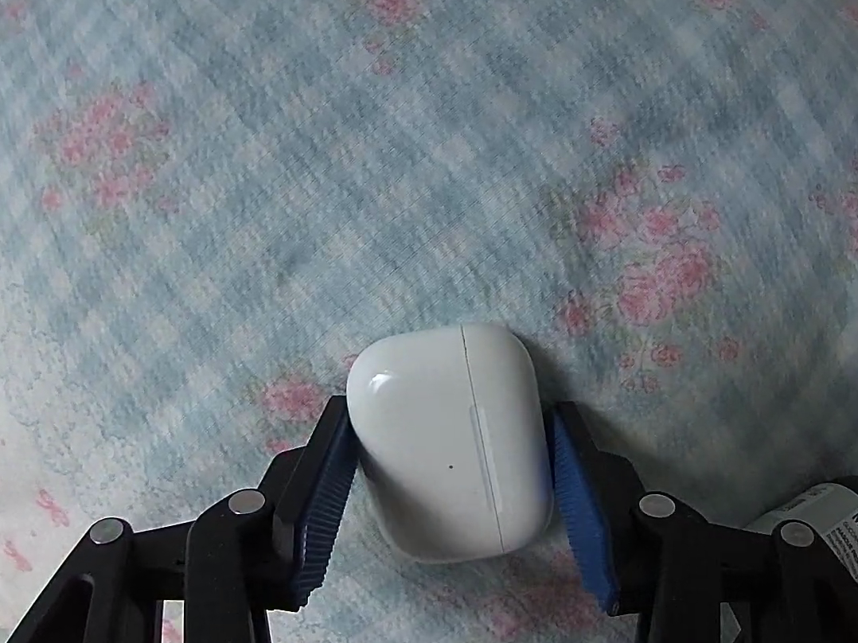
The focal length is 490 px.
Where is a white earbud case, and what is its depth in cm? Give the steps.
Location: (450, 438)
Edges: (362, 461), (544, 428)
Span in pixels = √((544 − 362)² + (461 − 428)²) = 185 px
Physical span ≈ 4.2 cm
Distance from the camera = focal length × physical span ÷ span in pixels = 490 × 4.2 ÷ 185 = 11.1 cm
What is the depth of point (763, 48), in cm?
11.8
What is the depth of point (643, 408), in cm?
11.8
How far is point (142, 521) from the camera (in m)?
0.115
